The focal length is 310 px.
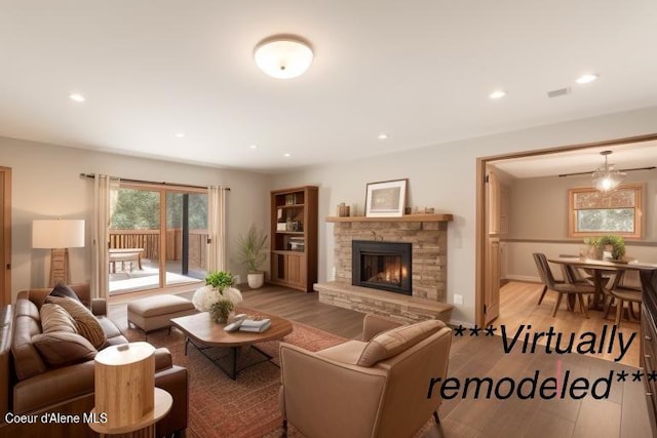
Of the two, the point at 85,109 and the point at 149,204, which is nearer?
the point at 85,109

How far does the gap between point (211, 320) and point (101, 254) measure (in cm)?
285

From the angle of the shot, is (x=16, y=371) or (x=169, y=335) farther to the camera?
(x=169, y=335)

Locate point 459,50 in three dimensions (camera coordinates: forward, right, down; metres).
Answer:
(2.03, 0.87, -1.11)

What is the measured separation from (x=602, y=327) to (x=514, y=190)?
13.9 ft

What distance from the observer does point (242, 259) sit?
6.59 metres

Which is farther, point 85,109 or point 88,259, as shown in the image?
point 88,259

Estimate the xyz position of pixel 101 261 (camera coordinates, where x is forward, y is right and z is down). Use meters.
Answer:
(4.67, -3.47, 0.64)

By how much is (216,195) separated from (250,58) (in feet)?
14.3

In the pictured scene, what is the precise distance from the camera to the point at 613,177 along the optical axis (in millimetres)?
4574

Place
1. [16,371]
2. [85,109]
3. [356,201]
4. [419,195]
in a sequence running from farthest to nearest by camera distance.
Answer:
1. [356,201]
2. [419,195]
3. [85,109]
4. [16,371]

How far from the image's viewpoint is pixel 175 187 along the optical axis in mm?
5645

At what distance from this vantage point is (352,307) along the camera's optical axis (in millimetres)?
4777

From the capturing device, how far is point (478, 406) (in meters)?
2.34

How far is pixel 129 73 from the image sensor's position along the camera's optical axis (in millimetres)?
2338

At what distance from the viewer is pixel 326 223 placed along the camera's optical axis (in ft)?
19.6

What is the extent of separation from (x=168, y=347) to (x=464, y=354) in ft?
10.3

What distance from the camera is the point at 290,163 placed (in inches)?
232

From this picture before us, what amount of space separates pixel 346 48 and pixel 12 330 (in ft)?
8.81

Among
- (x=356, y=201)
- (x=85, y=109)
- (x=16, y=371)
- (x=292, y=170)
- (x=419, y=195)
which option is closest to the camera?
(x=16, y=371)

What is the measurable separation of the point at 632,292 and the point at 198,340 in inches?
210

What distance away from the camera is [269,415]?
7.14 feet

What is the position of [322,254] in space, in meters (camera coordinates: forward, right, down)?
(6.04, -0.11, 0.71)
